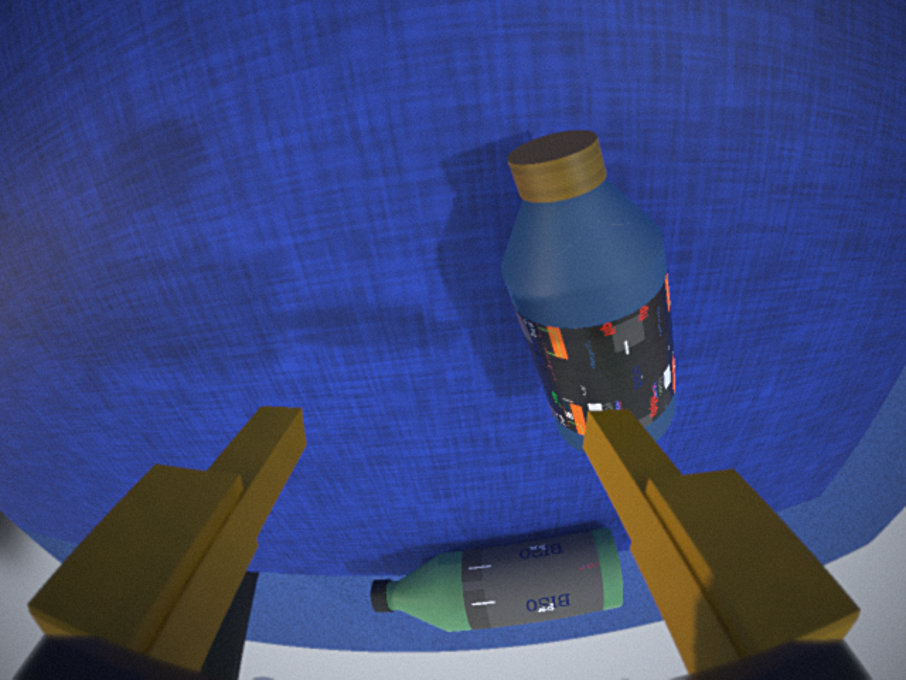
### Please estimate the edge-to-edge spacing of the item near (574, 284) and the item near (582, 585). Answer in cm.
16

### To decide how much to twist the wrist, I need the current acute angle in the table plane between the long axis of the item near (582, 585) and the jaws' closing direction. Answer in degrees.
13

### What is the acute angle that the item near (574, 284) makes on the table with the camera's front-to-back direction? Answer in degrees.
20

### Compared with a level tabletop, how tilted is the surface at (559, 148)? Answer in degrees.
90

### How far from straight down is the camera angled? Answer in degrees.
38

